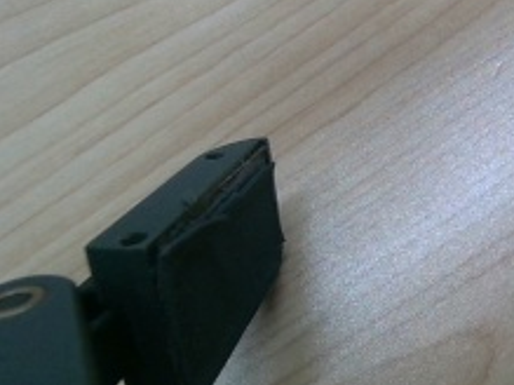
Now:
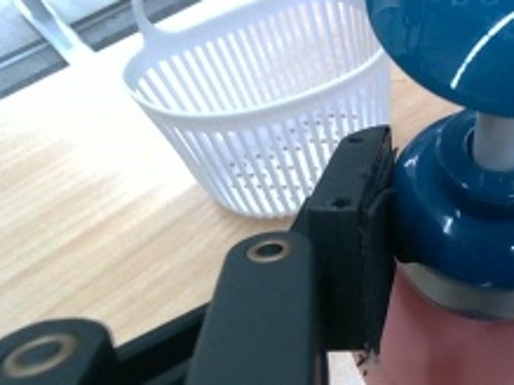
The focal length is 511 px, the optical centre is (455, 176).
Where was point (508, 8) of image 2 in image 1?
moved
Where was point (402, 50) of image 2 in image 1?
moved
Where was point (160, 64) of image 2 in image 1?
out of view
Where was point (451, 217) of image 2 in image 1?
moved
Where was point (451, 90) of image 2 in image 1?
moved
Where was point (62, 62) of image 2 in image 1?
out of view
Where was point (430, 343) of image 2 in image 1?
moved
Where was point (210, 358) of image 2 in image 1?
on the gripper
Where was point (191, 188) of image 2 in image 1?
out of view
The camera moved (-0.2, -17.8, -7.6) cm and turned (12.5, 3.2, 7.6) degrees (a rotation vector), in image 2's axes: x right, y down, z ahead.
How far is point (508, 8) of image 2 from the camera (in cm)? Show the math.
In image 1: it moved, so can't triangulate
Estimated depth: about 6.3 cm
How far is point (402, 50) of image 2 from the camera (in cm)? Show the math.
In image 1: it moved, so can't triangulate
Estimated depth: about 6.8 cm
